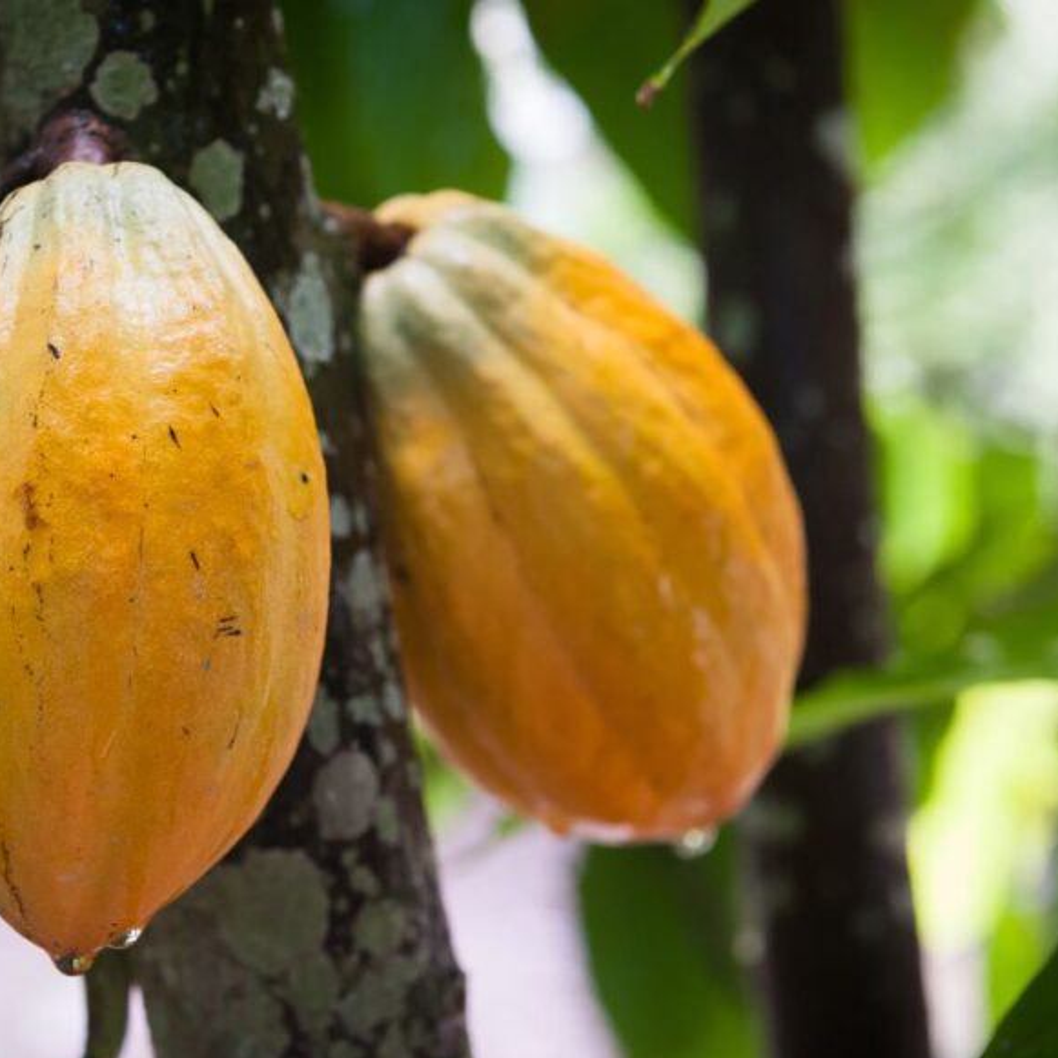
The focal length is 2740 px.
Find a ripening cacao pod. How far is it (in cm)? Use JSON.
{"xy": [93, 558], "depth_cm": 49.8}
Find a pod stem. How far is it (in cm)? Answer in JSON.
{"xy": [46, 161], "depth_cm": 54.4}
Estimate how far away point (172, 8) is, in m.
0.55
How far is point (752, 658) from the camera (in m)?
0.62
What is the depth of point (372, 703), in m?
0.57
